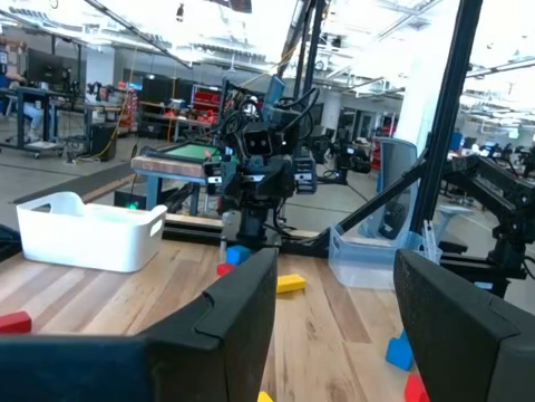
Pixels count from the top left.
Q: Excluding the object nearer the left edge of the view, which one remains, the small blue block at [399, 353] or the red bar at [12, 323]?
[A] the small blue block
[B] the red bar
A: A
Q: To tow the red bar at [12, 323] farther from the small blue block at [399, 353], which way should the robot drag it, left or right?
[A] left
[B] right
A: A
